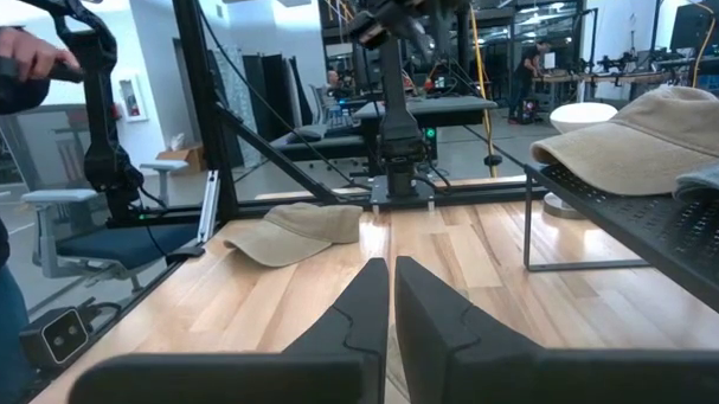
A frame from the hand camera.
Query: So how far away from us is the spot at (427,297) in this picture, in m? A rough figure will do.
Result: 0.08 meters
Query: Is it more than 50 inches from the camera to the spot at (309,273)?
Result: nope
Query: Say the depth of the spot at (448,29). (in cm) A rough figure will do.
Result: 43 centimeters
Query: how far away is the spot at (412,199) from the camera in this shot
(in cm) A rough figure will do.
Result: 75 centimeters
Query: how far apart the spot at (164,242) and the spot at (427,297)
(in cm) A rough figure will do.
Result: 95 centimeters
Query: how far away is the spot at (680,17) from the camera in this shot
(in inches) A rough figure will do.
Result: 145 inches
